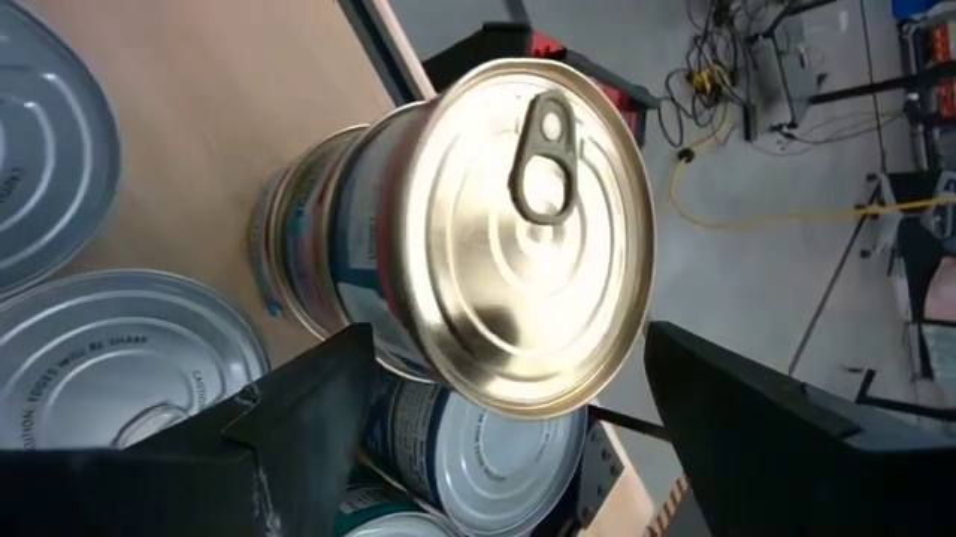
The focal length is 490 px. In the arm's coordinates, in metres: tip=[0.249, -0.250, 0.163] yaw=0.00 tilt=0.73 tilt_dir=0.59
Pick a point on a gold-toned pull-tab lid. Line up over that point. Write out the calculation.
Gold-toned pull-tab lid: at (526, 231)
Where the gripper would land: (515, 346)
Offset right in the picture ≈ 0.003 m
Offset up in the picture ≈ 0.027 m
Picture right, in the arm's axes = (cos(yaw), sin(yaw)) = (cos(0.00), sin(0.00)) = (1.000, 0.000)
Picture up, in the arm's axes = (-sin(yaw), cos(yaw)) = (0.000, 1.000)
Move = offset right · picture right + offset up · picture up = 0.003 · (1.000, 0.000) + 0.027 · (0.000, 1.000) = (0.003, 0.027) m
Target = tip + move = (0.249, -0.250) + (0.003, 0.027) = (0.252, -0.223) m
Length of the move = √(0.003² + 0.027²) = 0.027 m
Already lined up (within 0.02 m)? 0.027 ≥ 0.02, so no
